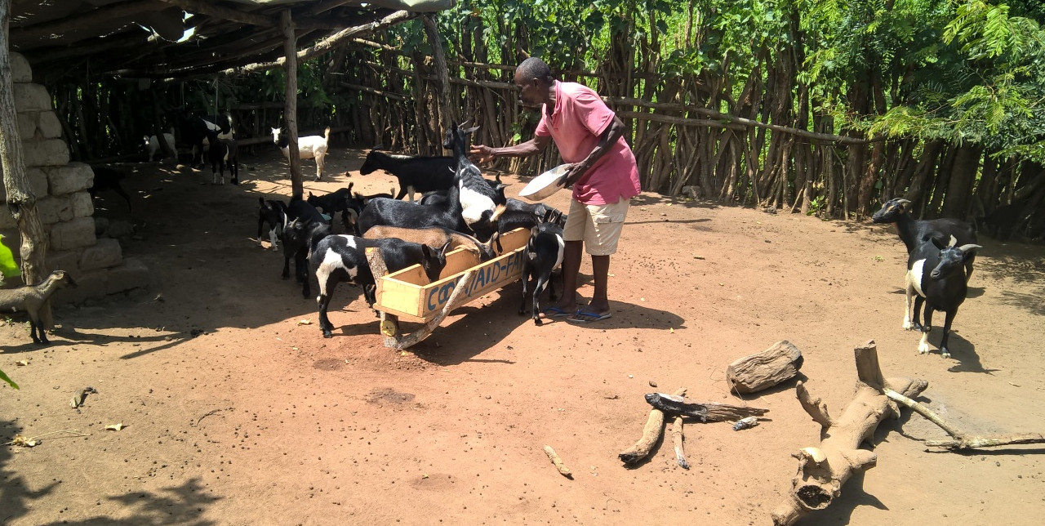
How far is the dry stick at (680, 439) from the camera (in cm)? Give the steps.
Endpoints: (675, 417), (683, 468)
True span: about 30.7 cm
Span in pixels = sqrt((683 - 675)^2 + (468 - 417)^2) = 52 px
Focal length: about 730 px
Distance = focal length * true span / span in pixels = 730 * 30.7 / 52 = 431.0 cm
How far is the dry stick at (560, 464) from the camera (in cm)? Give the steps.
Endpoints: (544, 445), (570, 479)
True span: about 24.0 cm
Span in pixels = sqrt((570 - 544)^2 + (479 - 445)^2) = 43 px
Distance = focal length * true span / span in pixels = 730 * 24.0 / 43 = 407.4 cm
